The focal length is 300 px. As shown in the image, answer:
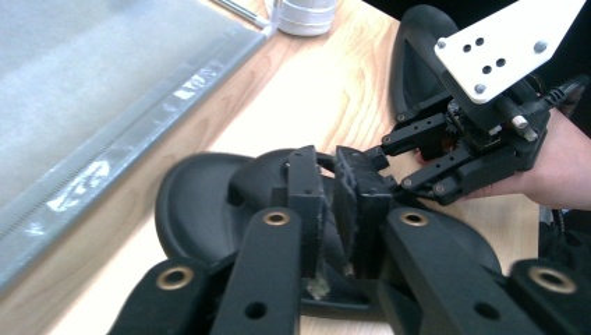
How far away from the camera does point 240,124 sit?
0.968 ft

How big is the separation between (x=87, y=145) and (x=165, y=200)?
0.085 m

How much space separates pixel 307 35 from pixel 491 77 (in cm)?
25.7

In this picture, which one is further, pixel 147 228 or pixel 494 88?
pixel 147 228

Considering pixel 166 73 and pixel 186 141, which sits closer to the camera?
pixel 186 141

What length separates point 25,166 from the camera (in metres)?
0.224

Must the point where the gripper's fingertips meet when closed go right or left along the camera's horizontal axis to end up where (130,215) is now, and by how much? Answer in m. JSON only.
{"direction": "left", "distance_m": 0.135}

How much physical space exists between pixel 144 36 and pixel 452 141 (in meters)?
0.317

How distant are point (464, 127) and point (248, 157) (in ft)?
0.547

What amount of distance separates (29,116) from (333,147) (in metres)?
0.264

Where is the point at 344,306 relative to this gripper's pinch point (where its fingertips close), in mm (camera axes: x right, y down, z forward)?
(25, 96, 100)

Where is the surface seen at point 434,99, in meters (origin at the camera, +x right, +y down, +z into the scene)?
(0.109, -0.054, 0.238)

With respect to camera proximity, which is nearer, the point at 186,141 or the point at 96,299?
the point at 96,299

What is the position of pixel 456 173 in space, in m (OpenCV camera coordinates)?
(0.108, 0.004, 0.203)

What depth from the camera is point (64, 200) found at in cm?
21.8

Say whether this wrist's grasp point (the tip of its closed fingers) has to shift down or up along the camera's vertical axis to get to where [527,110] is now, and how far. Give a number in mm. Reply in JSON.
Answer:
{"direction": "up", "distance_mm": 35}

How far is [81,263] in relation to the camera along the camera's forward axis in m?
0.206

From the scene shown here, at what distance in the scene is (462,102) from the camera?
190mm

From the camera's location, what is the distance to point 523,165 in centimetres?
19.3

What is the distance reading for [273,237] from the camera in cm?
6.4

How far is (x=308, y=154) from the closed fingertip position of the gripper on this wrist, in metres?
0.014

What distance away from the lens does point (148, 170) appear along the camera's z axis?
0.818 ft

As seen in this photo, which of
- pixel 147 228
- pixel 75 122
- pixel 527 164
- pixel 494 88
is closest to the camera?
pixel 494 88

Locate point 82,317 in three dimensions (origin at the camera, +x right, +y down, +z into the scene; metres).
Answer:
(-0.135, 0.095, 0.191)

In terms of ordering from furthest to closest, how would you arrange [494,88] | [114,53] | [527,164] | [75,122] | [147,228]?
[114,53] → [75,122] → [147,228] → [527,164] → [494,88]

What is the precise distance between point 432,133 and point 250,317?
223 millimetres

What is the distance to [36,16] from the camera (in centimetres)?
29.6
